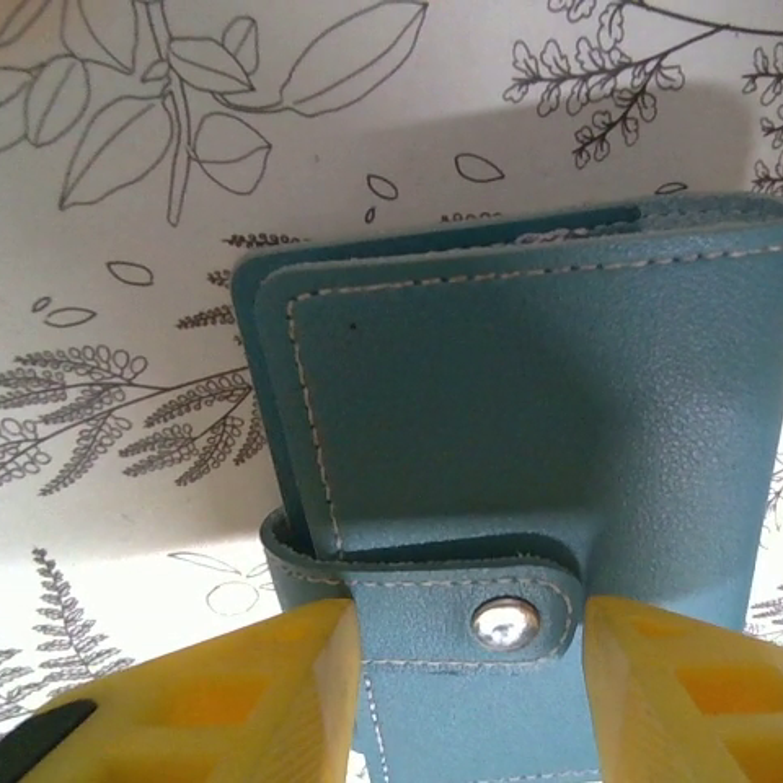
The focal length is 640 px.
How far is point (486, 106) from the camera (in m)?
0.082
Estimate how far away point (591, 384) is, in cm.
7.9
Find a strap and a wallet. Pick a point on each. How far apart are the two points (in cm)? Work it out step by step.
Strap: at (423, 575), depth ≈ 8.8 cm
Wallet: at (537, 376), depth ≈ 7.8 cm
Gap in the image plane ≈ 3.1 cm
Depth gap = 8.8 - 7.8 = 1.0 cm
Distance = sqrt(gap in the image plane^2 + depth gap^2) = sqrt(3.1^2 + 1.0^2) = 3.3 cm
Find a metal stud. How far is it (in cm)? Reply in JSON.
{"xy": [503, 623], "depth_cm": 9.1}
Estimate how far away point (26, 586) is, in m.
0.100
